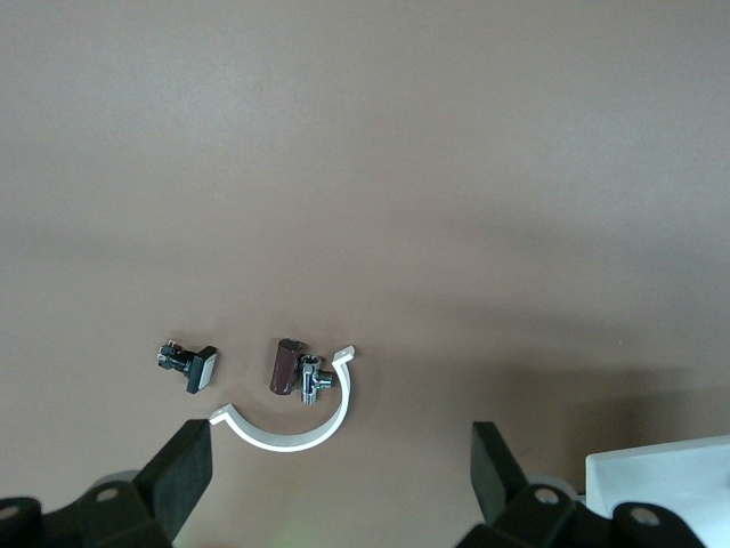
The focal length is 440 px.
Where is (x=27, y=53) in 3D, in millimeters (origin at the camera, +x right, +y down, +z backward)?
(-346, -230, -447)

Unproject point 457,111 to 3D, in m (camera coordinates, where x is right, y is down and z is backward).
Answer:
(0.094, -0.176, -0.463)

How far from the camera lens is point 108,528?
0.302 feet

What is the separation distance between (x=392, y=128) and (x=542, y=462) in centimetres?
46.5

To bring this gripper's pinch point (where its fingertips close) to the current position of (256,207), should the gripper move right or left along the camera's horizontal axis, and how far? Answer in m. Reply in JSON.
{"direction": "left", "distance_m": 0.114}

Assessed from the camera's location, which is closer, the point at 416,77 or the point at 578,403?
the point at 416,77

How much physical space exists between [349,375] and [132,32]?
1.433ft

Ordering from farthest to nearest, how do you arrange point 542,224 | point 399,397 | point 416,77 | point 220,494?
point 220,494 → point 399,397 → point 542,224 → point 416,77

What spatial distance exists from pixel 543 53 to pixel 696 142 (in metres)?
0.195

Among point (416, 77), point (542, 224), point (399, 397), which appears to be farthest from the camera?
point (399, 397)

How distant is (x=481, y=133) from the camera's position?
469mm

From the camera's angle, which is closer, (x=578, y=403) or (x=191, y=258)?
(x=191, y=258)

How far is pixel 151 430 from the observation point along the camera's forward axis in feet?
1.855

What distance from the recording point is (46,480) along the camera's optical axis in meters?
0.584

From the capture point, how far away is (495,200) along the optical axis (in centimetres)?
48.8

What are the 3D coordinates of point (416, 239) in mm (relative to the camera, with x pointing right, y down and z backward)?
(54, -45, -499)

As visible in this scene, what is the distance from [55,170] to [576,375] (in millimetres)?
649

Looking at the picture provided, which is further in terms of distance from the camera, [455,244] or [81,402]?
[81,402]

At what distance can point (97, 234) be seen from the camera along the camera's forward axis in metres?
0.498

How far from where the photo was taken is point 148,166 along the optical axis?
478mm

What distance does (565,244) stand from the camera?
0.502 metres

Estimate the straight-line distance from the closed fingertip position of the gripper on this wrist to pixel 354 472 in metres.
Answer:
0.461

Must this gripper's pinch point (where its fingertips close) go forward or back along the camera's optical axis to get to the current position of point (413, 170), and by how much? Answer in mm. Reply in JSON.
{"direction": "forward", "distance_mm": 315}

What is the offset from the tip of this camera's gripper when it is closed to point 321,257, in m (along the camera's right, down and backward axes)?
(-0.044, -0.087, -0.340)

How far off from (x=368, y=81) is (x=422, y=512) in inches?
21.51

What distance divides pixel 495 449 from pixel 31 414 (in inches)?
25.44

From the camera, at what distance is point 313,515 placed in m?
0.601
